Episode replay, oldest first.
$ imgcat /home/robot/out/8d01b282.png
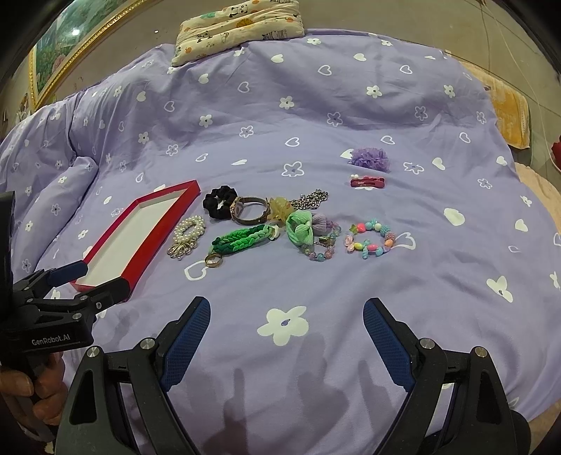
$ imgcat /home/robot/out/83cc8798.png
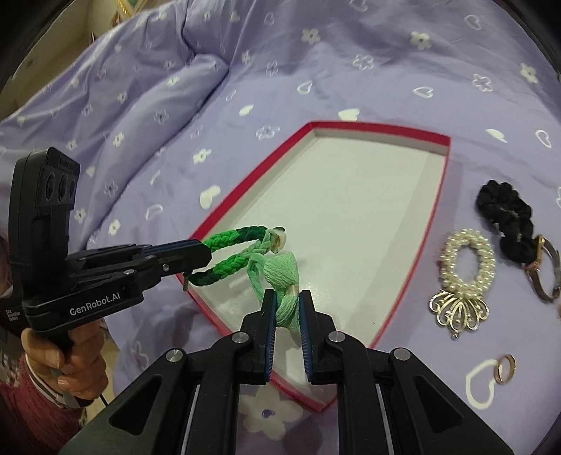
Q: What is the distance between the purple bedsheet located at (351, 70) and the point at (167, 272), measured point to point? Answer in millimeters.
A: 457 mm.
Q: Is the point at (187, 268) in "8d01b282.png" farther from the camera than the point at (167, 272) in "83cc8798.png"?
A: Yes.
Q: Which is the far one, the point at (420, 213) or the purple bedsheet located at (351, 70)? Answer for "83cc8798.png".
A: The purple bedsheet located at (351, 70).
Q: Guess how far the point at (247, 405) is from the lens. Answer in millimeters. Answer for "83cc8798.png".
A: 113 mm.
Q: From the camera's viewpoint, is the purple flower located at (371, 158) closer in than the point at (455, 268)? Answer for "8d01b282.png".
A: No.
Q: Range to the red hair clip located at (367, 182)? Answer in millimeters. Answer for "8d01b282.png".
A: 335 mm.
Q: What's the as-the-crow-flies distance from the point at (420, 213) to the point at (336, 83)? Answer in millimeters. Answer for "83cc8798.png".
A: 322 mm.
